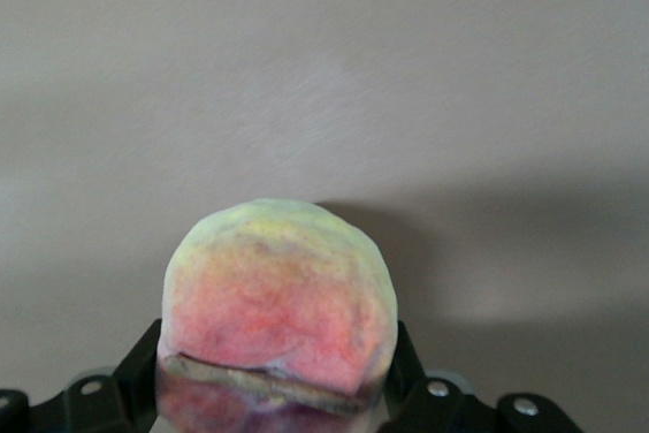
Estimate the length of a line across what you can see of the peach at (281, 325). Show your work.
True span ≈ 6.3 cm
Edges: (162, 320), (396, 331)
Apparent span = √((396 − 162)² + (331 − 320)²) = 234 px
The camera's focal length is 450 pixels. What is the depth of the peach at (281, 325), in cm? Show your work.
Depth = focal length × true span ÷ apparent span = 450 × 6.3 ÷ 234 = 12.1 cm
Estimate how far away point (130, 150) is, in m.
0.197
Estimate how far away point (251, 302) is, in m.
0.110
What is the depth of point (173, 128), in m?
0.192
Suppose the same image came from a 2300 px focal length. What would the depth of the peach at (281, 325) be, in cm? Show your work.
Depth = focal length × true span ÷ apparent span = 2300 × 6.3 ÷ 234 = 61.9 cm
